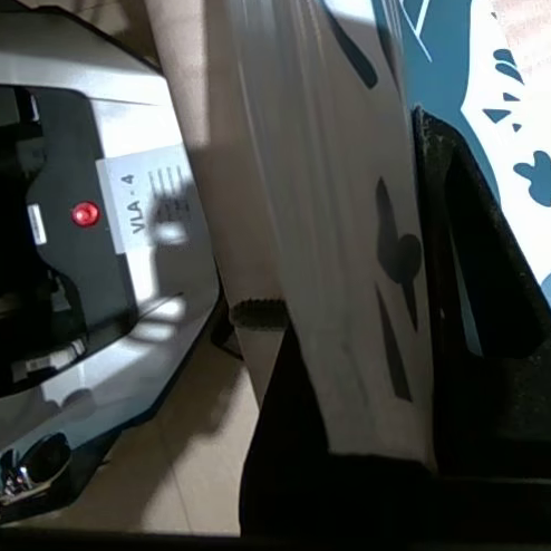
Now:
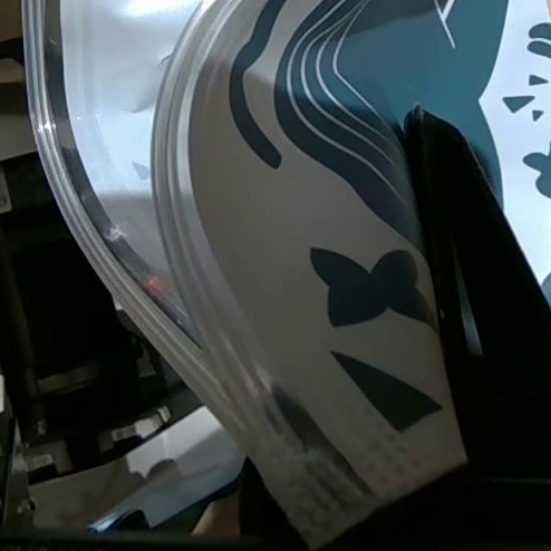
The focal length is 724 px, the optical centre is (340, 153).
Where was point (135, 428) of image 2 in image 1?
[49, 360]
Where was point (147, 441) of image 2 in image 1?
[62, 372]
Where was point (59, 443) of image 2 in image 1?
out of view
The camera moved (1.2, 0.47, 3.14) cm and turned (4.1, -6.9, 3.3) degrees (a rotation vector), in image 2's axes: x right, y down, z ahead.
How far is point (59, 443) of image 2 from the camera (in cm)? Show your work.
Match in image 1: out of view, so can't triangulate
Depth ≈ 77.5 cm
